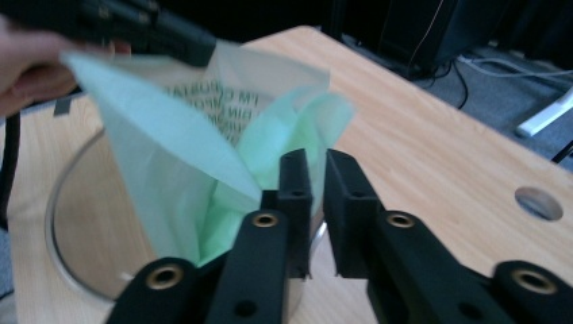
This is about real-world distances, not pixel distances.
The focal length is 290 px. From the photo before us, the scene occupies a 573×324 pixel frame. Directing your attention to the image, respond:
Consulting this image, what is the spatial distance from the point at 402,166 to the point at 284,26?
1436mm

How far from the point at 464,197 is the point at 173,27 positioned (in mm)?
359

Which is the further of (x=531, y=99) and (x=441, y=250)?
(x=531, y=99)

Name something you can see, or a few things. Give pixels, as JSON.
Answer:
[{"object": "green bag", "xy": [169, 147]}]

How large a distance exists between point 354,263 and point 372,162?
332 mm

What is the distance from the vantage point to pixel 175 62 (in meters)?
0.202

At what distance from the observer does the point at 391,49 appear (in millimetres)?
1616

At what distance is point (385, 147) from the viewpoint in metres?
0.413

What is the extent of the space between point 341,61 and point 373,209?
546mm

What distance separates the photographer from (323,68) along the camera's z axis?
0.555 m

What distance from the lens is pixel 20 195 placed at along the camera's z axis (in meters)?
0.356

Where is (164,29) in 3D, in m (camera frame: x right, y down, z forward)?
(-0.078, -0.085, 0.188)

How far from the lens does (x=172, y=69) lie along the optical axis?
20.2 cm

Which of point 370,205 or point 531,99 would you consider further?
point 531,99

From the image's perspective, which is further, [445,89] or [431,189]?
[445,89]

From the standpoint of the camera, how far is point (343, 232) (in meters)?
0.076

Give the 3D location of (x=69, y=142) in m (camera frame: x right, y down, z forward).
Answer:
(-0.310, -0.028, 0.417)

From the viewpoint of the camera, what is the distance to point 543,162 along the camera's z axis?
0.398 meters
